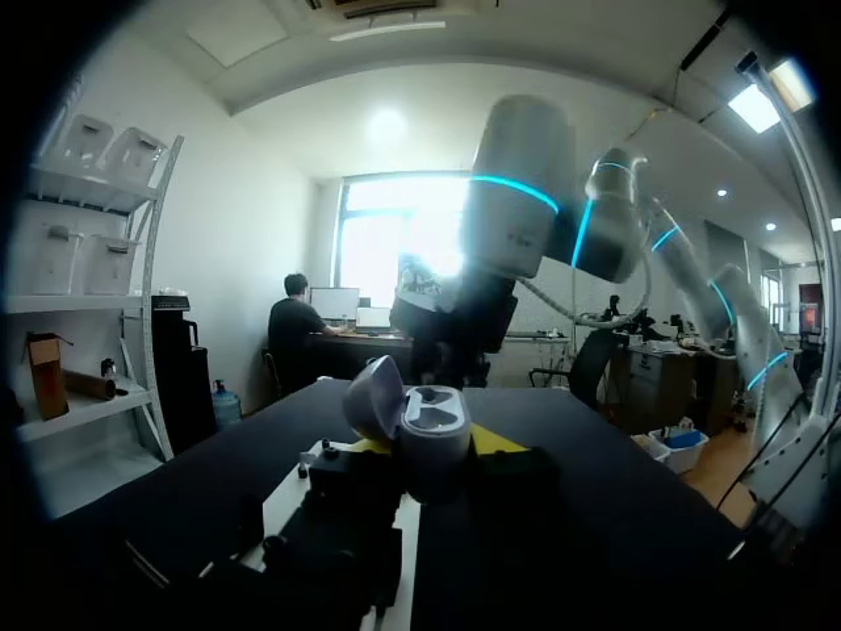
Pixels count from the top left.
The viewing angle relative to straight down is 89°.
